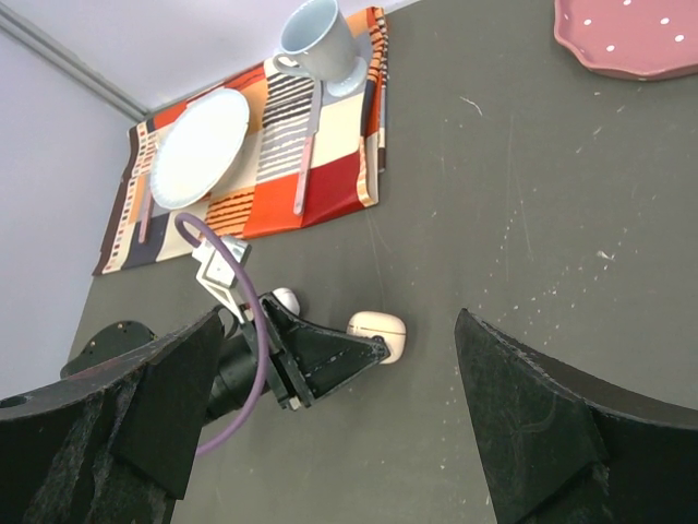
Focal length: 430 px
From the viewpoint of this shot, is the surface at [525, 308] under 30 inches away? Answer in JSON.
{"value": true}
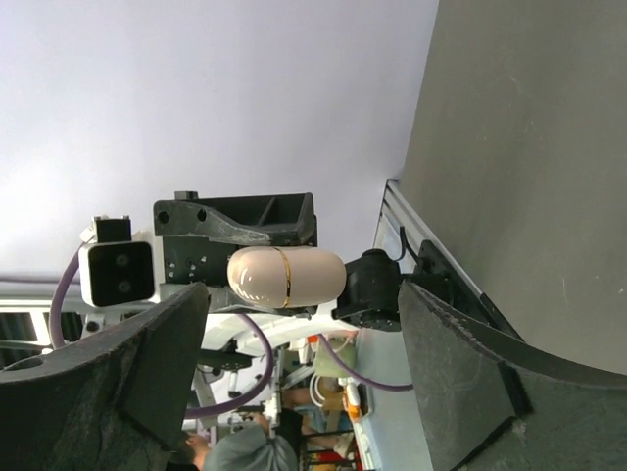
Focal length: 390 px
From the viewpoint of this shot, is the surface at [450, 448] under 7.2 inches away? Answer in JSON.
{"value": true}
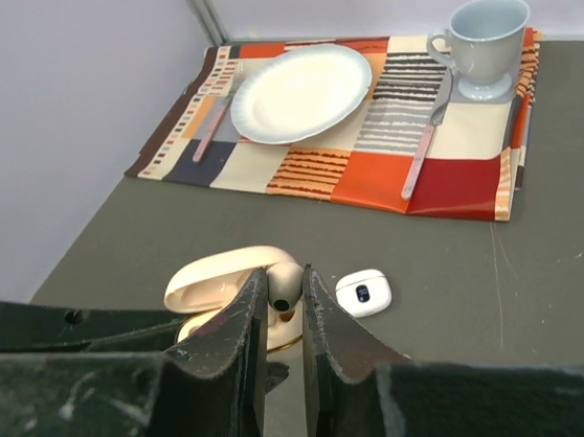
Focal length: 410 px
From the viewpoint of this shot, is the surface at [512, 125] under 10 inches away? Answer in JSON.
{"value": false}
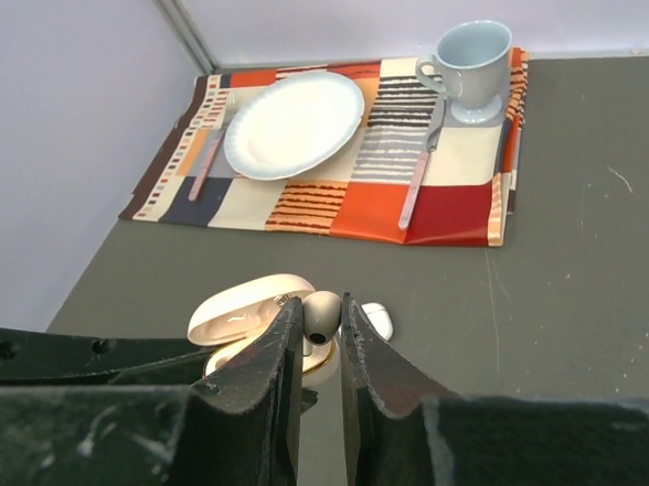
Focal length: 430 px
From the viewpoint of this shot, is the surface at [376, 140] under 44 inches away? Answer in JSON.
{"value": true}
